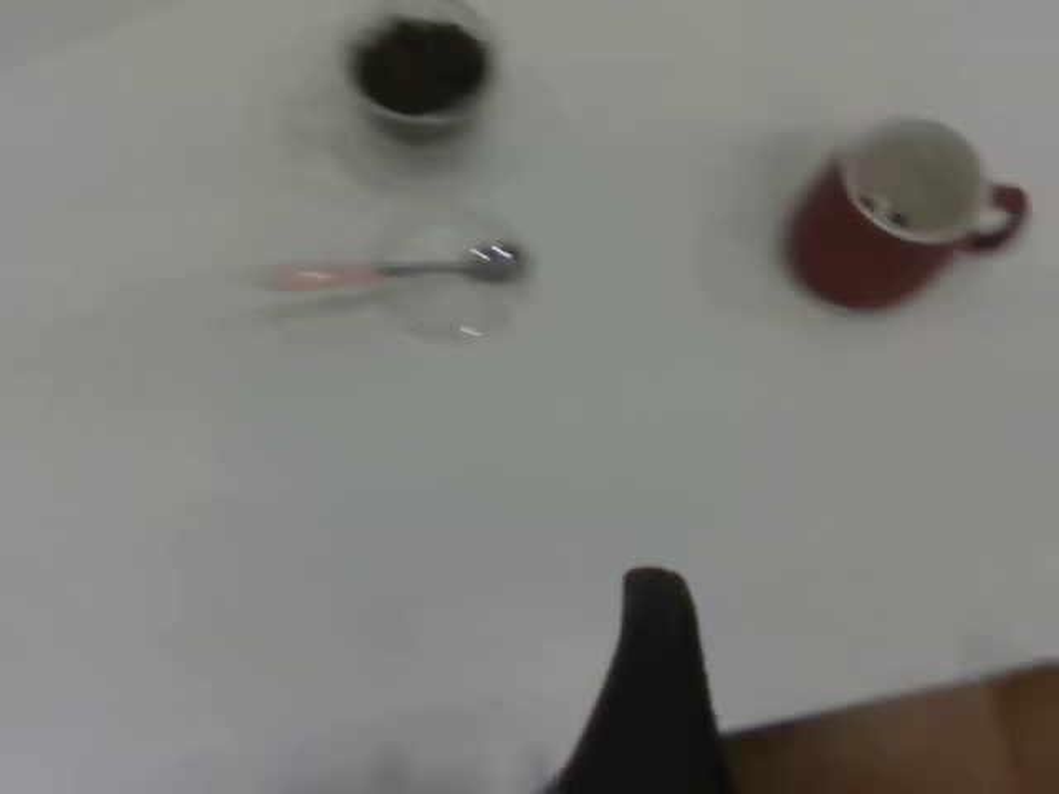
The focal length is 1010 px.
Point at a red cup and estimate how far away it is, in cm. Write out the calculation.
Pixel: (899, 202)
Edge pixels: (859, 140), (933, 275)
Size in the image = √((933 - 859)² + (275 - 140)²) = 154 px
Physical size ≈ 8.4 cm
Depth = focal length × physical size / size in the image = 1010 × 8.4 / 154 = 55.1 cm
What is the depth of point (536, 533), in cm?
55.0
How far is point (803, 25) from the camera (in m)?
0.68
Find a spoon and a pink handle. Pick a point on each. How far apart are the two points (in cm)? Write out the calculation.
Spoon: pixel (498, 263), depth ≈ 60.1 cm
Pink handle: pixel (306, 277), depth ≈ 58.5 cm
Gap in the image plane ≈ 11.0 cm
Depth gap = 60.1 - 58.5 = 1.6 cm
Straight-line distance = √(gap in the image plane² + depth gap²) = √(11.0² + 1.6²) = 11.1 cm
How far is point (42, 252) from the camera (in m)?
0.58
